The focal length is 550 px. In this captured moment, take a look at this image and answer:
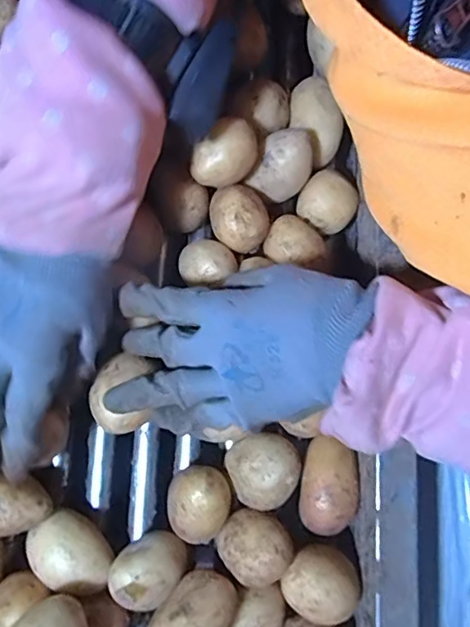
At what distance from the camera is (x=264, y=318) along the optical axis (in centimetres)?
29.3

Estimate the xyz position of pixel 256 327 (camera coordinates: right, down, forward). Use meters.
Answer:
(0.011, 0.006, 0.293)

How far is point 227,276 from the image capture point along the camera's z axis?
35.4cm

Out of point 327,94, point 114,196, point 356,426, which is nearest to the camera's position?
point 356,426

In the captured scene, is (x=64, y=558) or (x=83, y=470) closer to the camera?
(x=64, y=558)

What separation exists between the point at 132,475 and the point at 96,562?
0.061 m

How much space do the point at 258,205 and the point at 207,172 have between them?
0.041 meters

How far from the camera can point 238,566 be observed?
343mm

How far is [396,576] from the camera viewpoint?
341 millimetres

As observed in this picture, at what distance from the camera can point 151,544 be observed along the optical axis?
35.3 centimetres

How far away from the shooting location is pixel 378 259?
0.363 m

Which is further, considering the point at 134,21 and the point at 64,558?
the point at 64,558

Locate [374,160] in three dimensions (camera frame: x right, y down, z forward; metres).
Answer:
(0.069, -0.078, 0.271)

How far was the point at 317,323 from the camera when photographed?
28.3 centimetres

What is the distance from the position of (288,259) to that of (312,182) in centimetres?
6.1

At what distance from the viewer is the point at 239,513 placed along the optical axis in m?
0.361

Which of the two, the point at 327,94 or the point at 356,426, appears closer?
the point at 356,426

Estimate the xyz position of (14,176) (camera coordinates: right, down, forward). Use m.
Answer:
(-0.122, -0.076, 0.290)

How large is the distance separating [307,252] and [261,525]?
17.7cm

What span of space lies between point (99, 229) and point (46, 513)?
18.9 cm

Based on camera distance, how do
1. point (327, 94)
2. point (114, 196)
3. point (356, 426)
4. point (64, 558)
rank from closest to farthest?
point (356, 426), point (114, 196), point (64, 558), point (327, 94)

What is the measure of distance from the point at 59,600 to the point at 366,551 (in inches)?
7.40

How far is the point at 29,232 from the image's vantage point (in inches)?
11.04
